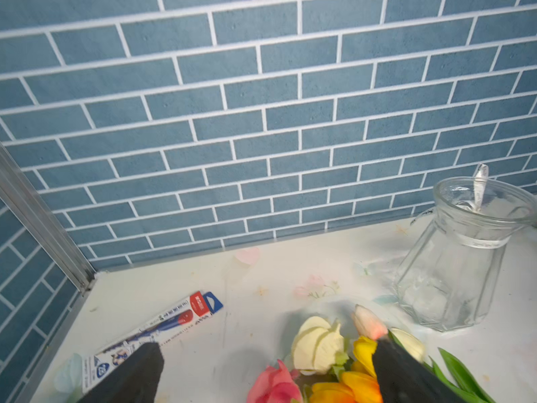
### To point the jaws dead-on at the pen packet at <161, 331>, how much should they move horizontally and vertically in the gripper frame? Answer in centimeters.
Left: 16.4cm and down: 22.1cm.

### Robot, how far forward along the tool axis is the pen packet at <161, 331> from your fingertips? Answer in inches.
7.0in.

